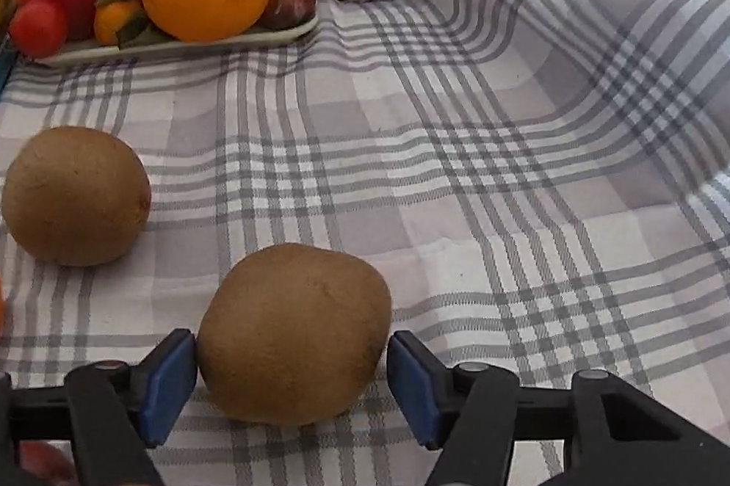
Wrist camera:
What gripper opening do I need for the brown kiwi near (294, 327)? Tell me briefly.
Probably around 4.2 cm.

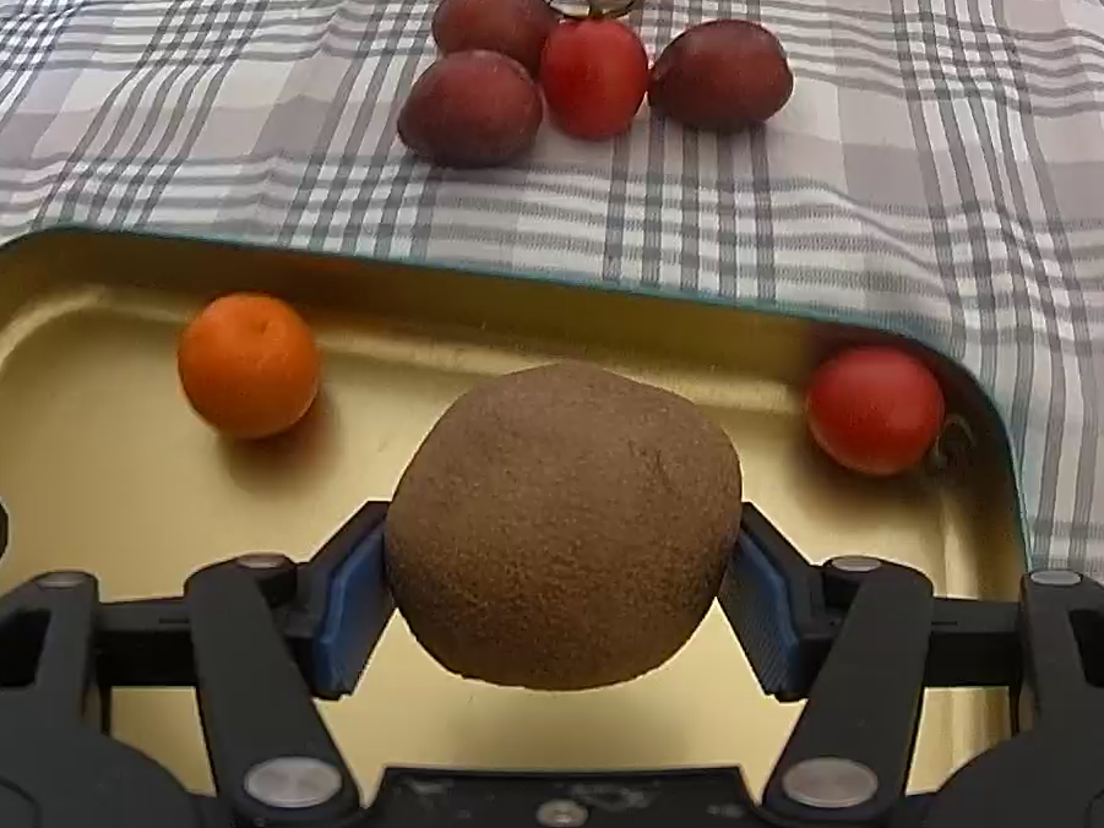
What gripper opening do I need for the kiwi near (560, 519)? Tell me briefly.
Probably around 4.5 cm.

